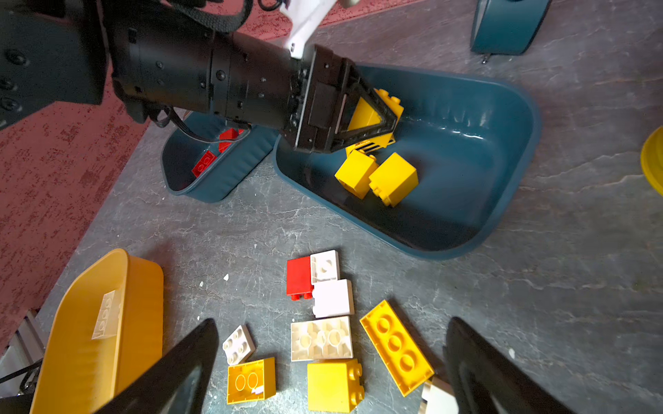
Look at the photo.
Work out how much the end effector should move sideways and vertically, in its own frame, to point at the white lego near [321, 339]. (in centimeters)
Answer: left: 0.4 cm and down: 12.7 cm
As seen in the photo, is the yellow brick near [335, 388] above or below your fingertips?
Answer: below
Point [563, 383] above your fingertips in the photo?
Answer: no
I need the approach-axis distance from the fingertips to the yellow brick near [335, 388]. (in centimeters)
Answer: 4.7 cm
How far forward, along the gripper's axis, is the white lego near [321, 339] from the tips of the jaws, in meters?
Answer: 0.083 m
